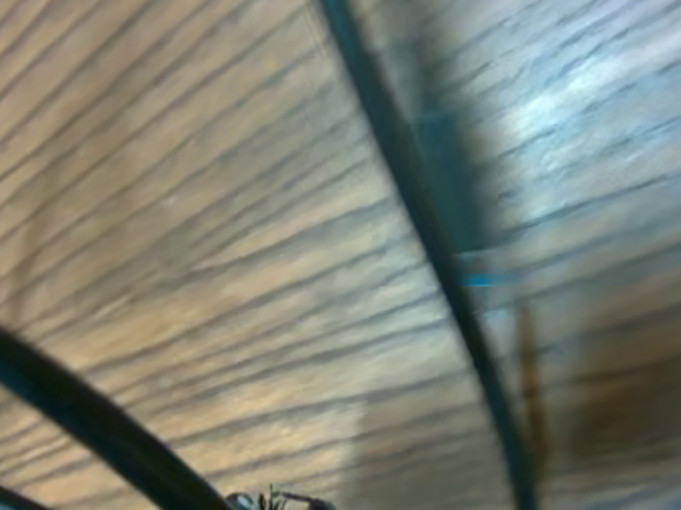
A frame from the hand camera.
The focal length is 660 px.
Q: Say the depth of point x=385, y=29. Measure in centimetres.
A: 13.3 centimetres.
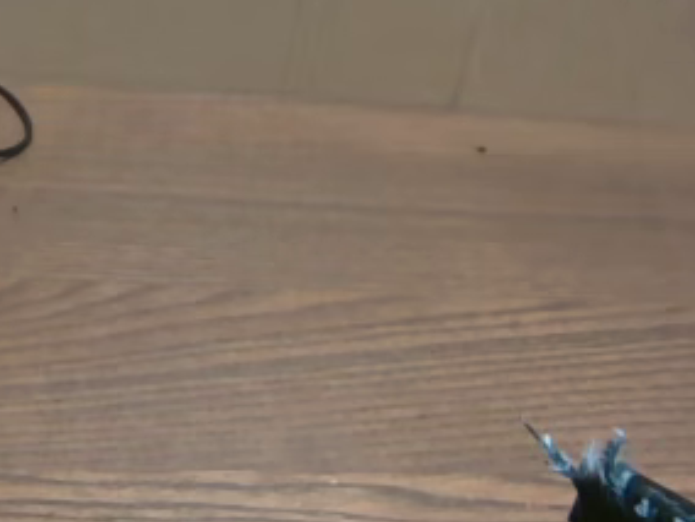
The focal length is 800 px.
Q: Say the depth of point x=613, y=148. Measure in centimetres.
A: 68.0 centimetres.
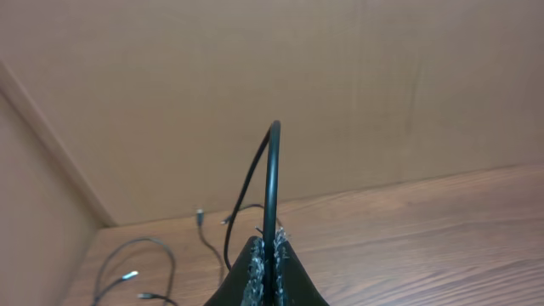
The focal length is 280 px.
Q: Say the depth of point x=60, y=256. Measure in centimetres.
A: 66.3 centimetres.
